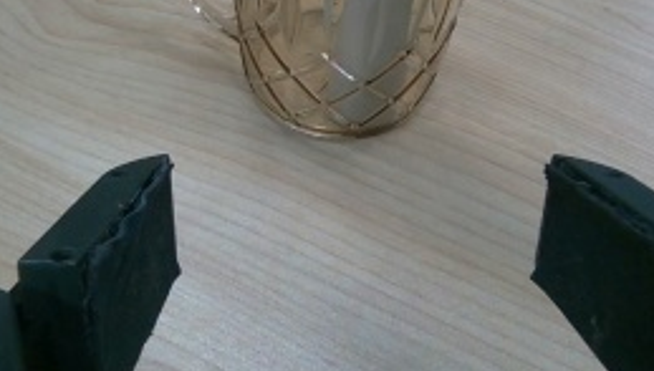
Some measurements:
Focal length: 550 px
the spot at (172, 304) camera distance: 15.2 cm
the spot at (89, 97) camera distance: 19.1 cm
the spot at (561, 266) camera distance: 9.6 cm
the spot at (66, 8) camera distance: 21.5 cm
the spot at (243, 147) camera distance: 18.3 cm
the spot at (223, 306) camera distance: 15.3 cm
